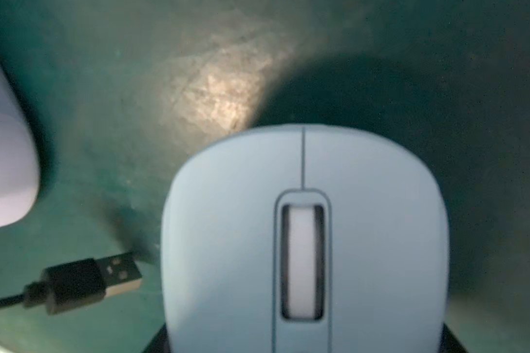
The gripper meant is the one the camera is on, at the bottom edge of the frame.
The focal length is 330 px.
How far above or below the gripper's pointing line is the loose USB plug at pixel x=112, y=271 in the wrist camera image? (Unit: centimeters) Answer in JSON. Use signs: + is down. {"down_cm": -0.6}
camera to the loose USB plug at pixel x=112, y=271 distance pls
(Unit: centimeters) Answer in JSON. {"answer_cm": 10.2}
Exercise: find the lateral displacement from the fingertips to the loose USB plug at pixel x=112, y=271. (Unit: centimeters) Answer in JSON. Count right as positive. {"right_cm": -6.2}
